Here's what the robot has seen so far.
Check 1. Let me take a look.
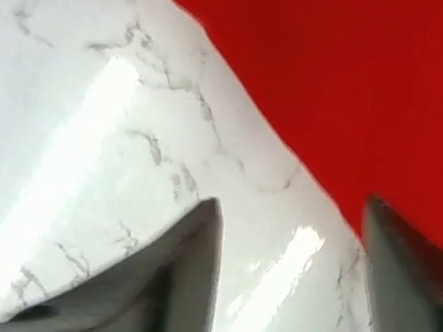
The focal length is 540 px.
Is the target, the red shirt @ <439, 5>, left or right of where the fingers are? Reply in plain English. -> Right for the red shirt @ <439, 5>.
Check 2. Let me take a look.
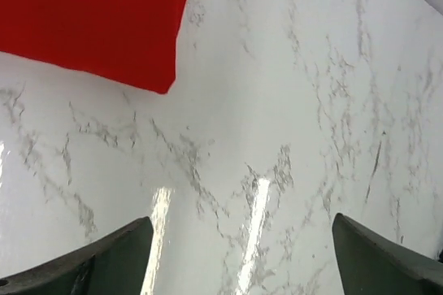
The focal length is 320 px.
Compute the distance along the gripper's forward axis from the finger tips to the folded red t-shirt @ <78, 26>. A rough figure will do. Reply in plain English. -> It's 140 mm.
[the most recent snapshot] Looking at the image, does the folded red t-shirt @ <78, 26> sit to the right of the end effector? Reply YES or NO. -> NO
